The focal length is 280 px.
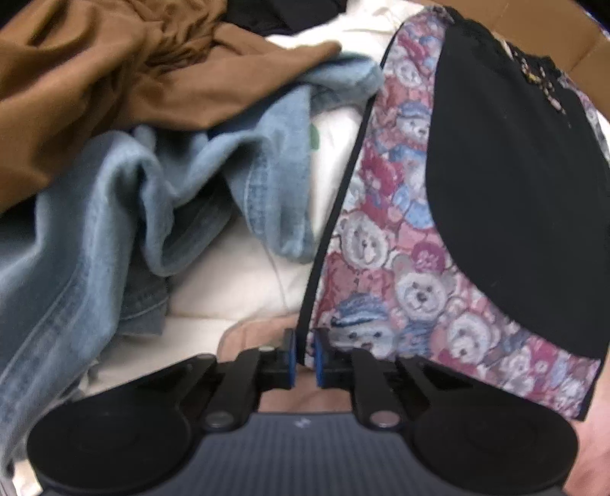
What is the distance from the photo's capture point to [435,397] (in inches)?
2.44

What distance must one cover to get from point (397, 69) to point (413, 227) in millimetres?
148

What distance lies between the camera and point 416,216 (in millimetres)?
167

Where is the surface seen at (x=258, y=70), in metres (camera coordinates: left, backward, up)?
(0.025, -0.133, 0.112)

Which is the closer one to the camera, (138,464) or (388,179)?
(138,464)

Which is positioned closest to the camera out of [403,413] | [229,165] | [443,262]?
[403,413]

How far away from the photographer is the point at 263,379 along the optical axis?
0.090 m

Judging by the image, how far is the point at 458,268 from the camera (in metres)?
0.163

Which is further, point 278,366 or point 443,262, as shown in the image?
point 443,262

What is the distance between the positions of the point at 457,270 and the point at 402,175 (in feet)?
0.237

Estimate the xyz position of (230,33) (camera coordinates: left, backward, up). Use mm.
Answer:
(51, -145, 164)

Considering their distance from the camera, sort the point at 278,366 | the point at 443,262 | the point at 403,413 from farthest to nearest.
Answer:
the point at 443,262 > the point at 278,366 > the point at 403,413

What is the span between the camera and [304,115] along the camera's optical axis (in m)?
0.140

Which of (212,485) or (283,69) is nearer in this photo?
(212,485)

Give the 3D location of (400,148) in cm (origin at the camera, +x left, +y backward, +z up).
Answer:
(-6.8, -17.4, 7.9)

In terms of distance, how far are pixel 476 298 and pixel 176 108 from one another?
213 millimetres

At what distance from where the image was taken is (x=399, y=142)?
175mm

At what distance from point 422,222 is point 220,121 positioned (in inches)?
5.32

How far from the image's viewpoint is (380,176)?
167mm

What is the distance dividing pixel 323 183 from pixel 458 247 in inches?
3.91

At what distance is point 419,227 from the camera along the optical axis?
0.165 meters

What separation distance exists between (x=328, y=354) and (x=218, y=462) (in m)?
0.064

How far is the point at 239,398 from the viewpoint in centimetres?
6.5
